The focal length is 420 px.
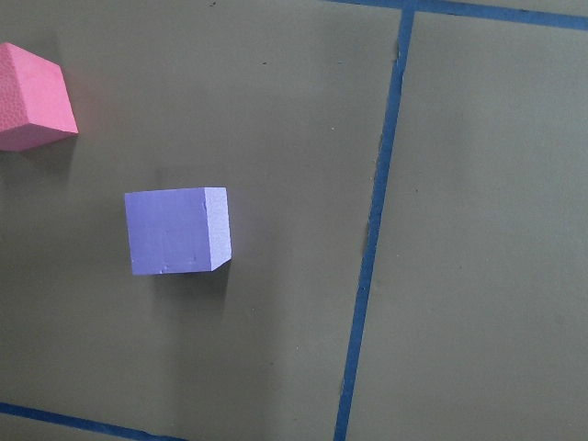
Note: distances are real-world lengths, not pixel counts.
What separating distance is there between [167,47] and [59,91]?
0.322 feet

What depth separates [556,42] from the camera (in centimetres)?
33.2

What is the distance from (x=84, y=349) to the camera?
0.381 meters

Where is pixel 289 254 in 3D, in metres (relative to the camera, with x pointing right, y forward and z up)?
(-0.004, 0.361, -0.030)

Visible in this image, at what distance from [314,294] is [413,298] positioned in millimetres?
83

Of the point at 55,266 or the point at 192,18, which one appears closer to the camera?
the point at 192,18

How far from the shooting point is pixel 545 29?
0.332 metres

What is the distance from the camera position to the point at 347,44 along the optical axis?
34.6 cm

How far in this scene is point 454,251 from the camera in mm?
350

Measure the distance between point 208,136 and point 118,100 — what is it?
0.085 meters

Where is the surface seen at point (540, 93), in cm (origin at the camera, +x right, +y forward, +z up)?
(19.6, 33.6, 10.0)

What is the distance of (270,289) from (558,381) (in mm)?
251

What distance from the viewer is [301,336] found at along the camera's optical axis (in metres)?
0.365

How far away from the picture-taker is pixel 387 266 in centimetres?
35.5

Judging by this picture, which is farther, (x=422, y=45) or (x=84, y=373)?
(x=84, y=373)

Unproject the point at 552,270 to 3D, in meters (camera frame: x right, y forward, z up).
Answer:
(0.210, 0.344, -0.042)

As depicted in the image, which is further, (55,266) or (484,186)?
(55,266)

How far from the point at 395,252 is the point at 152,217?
19.5 centimetres

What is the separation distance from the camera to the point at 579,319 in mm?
345

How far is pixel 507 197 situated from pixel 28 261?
1.370ft

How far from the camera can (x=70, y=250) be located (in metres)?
0.376
